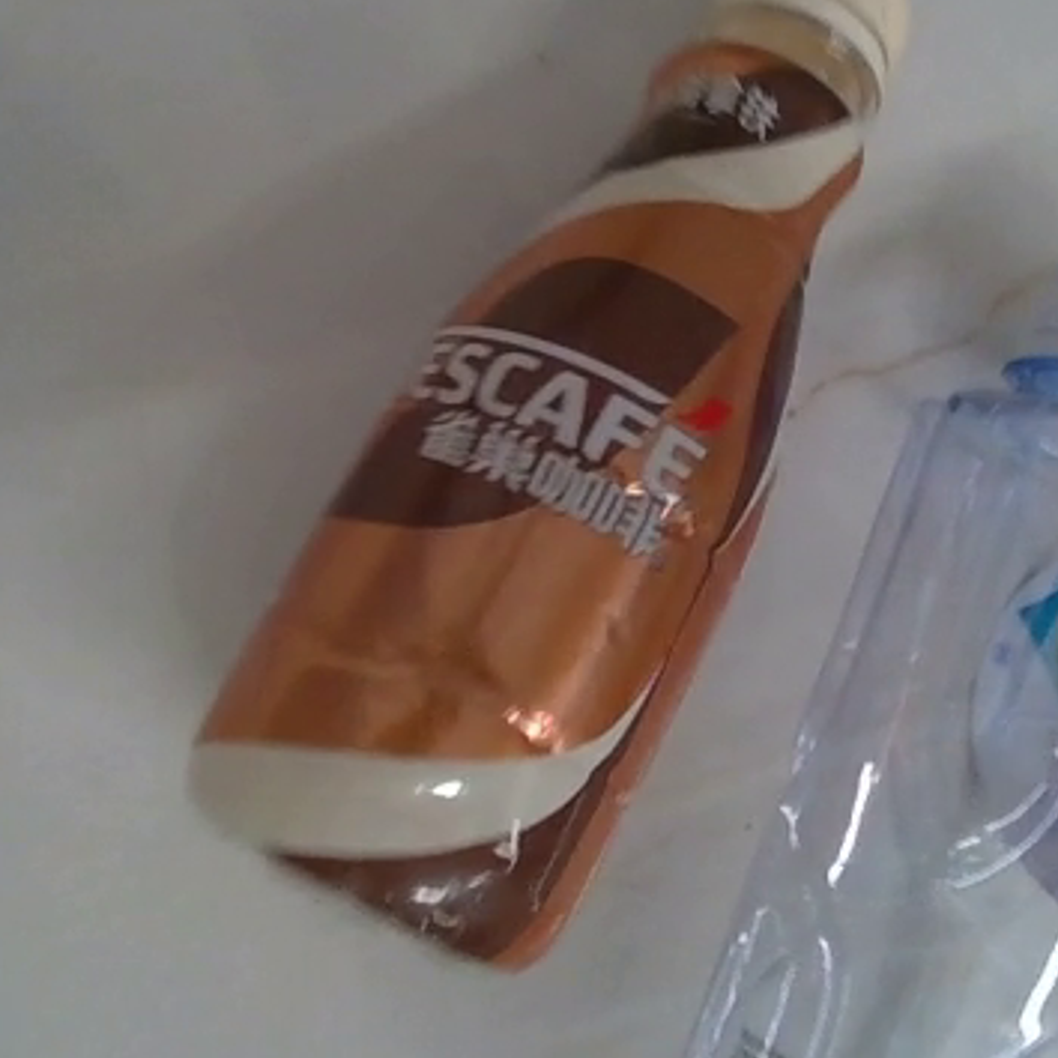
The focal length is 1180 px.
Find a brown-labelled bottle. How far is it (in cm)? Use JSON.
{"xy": [551, 581], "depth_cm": 14.6}
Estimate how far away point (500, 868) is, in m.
0.141
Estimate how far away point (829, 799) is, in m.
0.206
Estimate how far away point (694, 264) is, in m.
0.163
